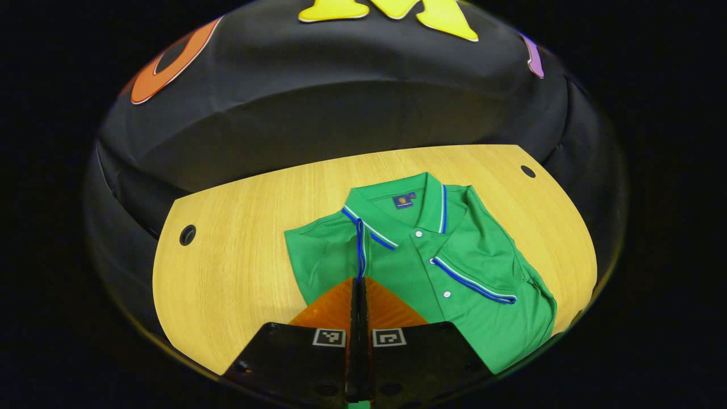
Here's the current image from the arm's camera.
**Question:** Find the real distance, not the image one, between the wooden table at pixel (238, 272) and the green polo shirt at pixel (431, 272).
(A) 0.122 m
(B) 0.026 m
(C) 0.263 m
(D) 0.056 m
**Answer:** C

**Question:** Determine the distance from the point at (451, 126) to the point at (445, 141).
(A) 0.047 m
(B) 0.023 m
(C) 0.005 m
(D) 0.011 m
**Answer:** A

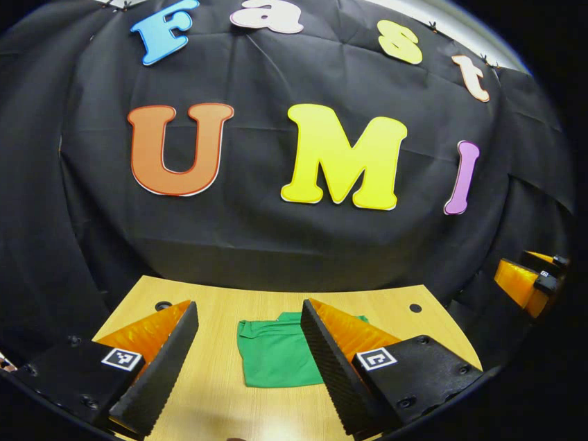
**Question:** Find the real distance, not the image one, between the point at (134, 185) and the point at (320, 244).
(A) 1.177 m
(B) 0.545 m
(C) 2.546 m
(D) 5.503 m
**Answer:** B

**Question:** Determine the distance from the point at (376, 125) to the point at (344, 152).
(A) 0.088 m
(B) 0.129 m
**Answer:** B

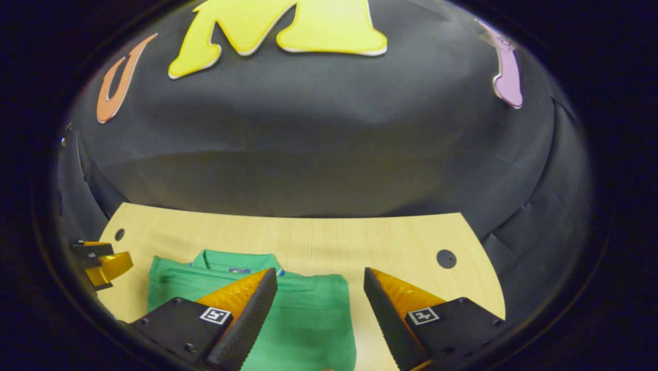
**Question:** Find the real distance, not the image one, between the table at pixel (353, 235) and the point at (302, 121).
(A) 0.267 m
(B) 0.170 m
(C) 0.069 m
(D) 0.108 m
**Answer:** A

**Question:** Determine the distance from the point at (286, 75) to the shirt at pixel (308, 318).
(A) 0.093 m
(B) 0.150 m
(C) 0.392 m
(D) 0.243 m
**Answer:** C

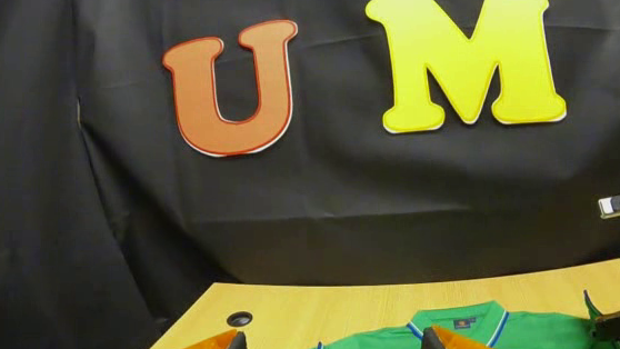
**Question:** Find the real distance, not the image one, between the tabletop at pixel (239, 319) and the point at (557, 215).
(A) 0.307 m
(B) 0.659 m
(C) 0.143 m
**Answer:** B

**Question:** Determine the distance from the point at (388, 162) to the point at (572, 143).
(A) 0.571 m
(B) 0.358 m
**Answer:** B

